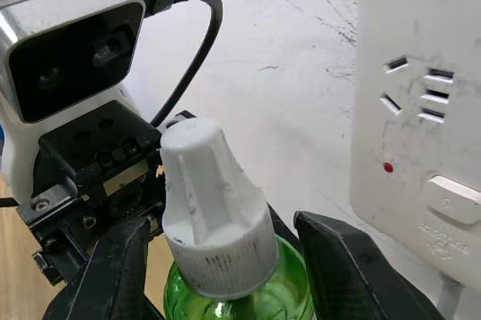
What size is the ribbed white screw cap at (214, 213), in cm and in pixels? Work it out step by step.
True size ≈ 4.8 cm
Edges: (186, 119), (239, 297)
Size in the image = √((239 - 186)² + (297 - 119)²) = 186 px
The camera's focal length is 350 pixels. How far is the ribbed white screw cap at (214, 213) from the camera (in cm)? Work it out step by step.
Distance = focal length × true size / size in the image = 350 × 4.8 / 186 = 9.0 cm
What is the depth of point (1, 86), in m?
0.091
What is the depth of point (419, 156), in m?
0.121
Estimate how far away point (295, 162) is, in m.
0.249
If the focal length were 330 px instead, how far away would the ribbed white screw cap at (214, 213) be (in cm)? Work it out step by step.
Distance = focal length × true size / size in the image = 330 × 4.8 / 186 = 8.5 cm
